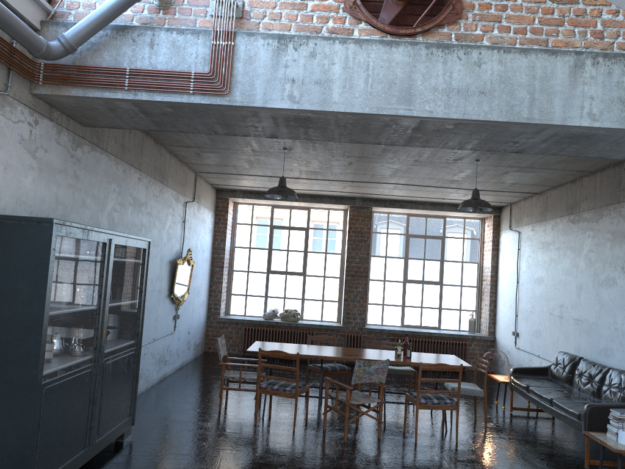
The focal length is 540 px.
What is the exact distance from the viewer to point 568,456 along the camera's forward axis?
21.6ft

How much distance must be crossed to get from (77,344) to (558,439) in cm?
621

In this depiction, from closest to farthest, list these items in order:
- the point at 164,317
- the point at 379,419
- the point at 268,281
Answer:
1. the point at 379,419
2. the point at 164,317
3. the point at 268,281

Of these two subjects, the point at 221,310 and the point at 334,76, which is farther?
the point at 221,310

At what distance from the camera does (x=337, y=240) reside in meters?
13.8

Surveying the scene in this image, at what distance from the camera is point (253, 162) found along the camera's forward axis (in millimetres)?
9532

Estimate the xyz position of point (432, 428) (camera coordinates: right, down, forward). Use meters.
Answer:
(1.65, 2.67, 7.44)

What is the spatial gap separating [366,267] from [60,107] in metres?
8.83

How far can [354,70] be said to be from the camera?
4735mm

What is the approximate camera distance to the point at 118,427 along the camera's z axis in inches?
231

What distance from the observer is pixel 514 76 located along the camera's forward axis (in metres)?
4.70

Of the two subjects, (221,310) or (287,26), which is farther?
(221,310)

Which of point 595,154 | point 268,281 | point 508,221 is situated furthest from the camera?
point 268,281

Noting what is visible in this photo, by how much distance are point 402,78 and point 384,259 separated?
9.90 m

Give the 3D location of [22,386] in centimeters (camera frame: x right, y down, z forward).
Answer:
(-217, 114, 406)

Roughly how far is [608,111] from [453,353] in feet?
28.7

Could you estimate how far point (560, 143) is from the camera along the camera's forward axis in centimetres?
524

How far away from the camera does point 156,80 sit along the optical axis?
15.6 feet

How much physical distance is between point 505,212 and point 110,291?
31.8 ft

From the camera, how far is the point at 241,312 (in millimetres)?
13681

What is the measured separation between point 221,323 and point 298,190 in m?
3.65

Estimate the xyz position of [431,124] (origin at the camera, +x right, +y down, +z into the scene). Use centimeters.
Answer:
(108, -100, 491)

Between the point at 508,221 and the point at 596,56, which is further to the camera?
the point at 508,221
